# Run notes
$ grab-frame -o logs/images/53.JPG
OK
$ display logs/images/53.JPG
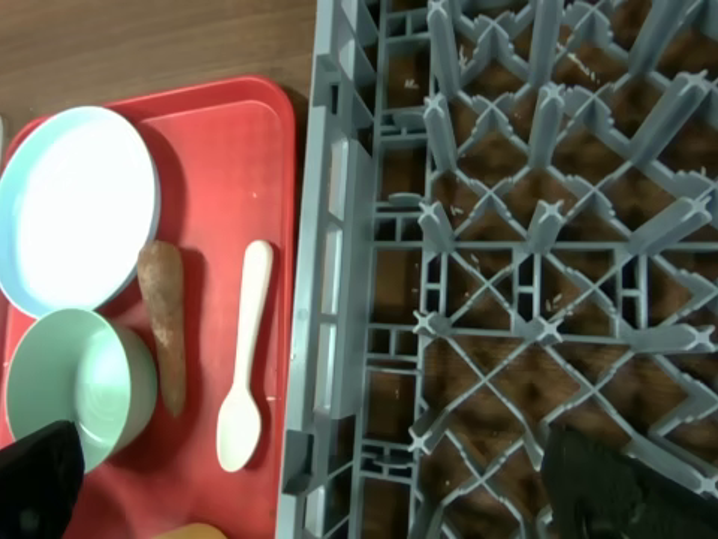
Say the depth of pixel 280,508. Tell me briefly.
Looks like 219 mm.
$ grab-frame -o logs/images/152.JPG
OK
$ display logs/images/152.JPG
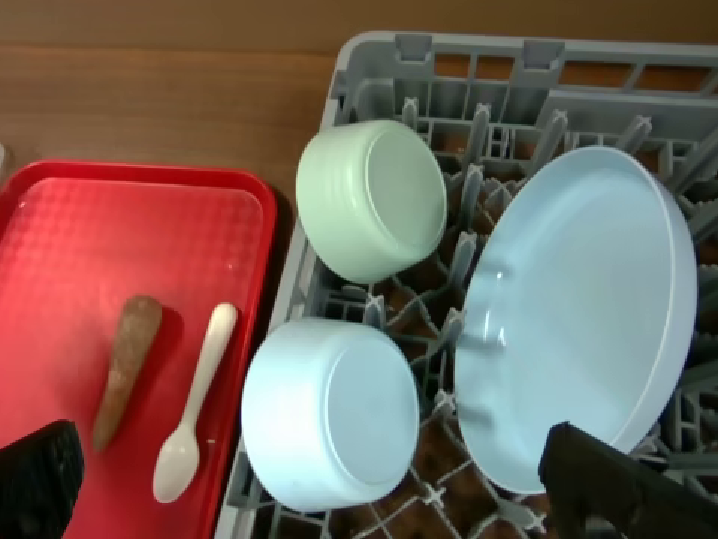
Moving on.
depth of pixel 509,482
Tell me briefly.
Depth: 262 mm.
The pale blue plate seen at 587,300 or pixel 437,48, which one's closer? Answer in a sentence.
The pale blue plate seen at 587,300 is closer to the camera.
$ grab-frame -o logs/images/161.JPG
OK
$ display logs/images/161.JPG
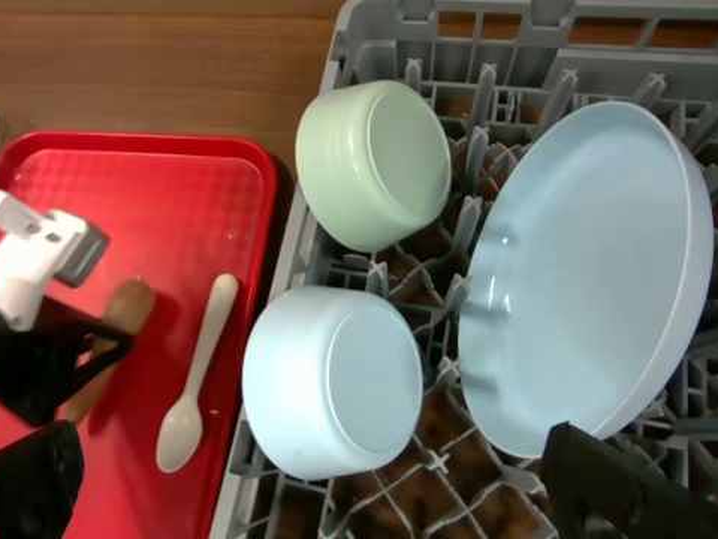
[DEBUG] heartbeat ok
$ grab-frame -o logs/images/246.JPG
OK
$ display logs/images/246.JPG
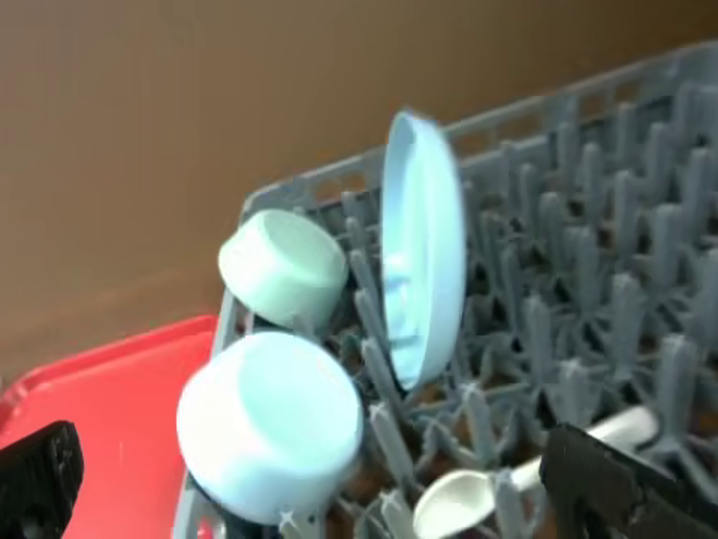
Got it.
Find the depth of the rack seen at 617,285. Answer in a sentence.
I'd say 309 mm.
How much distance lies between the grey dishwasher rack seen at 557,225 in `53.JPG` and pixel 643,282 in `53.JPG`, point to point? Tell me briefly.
Approximately 75 mm.
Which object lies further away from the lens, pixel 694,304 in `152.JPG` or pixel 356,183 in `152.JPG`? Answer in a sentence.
My answer is pixel 356,183 in `152.JPG`.
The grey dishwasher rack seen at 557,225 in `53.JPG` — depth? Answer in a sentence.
It's about 238 mm away.
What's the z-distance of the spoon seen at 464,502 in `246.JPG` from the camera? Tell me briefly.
Approximately 270 mm.
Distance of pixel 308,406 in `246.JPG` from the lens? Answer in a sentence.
The depth is 289 mm.
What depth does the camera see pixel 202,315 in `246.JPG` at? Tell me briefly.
556 mm, roughly.
